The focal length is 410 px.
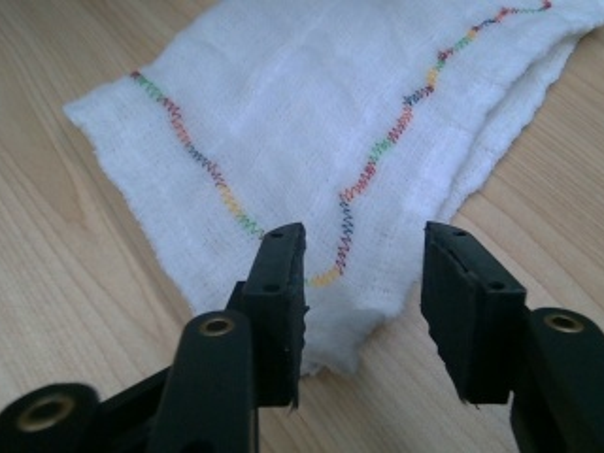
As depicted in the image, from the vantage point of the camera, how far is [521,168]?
171 millimetres

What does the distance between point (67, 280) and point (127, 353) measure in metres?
0.033

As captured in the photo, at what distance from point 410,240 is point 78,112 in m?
0.132

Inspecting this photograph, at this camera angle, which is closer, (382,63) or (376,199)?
(376,199)

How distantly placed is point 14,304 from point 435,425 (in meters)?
0.138

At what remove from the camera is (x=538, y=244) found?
156mm

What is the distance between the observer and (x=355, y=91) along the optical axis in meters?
0.173

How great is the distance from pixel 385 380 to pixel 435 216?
0.197ft

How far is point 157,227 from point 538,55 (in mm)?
188

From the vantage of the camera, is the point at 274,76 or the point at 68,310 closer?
the point at 68,310

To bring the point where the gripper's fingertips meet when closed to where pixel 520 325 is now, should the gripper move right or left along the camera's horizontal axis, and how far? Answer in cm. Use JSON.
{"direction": "right", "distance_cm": 2.0}

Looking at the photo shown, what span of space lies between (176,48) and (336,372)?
0.145m

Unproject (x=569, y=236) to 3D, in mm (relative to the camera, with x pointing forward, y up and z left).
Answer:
(158, -4, -108)

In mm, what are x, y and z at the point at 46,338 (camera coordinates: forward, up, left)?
(132, -35, 79)

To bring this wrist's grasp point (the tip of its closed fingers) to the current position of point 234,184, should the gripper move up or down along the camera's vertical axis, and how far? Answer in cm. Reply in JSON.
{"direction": "up", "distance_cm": 2.1}

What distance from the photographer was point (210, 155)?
0.153 metres

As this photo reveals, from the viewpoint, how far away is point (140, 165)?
0.497 feet

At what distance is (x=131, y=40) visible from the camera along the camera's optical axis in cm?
19.1

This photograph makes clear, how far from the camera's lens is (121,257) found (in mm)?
144

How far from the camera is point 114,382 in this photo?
127mm

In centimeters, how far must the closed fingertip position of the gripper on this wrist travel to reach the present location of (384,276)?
1.9

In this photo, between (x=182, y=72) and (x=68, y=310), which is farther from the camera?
(x=182, y=72)

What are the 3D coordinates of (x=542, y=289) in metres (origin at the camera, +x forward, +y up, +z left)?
(0.147, -0.024, -0.090)

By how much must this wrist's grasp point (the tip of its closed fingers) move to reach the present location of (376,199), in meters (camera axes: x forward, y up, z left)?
(0.033, 0.016, -0.010)

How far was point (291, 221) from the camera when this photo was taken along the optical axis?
0.138 m

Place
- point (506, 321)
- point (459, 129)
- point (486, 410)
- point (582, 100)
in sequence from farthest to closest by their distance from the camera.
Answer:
point (582, 100) → point (459, 129) → point (486, 410) → point (506, 321)

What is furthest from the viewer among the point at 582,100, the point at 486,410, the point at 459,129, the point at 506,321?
the point at 582,100
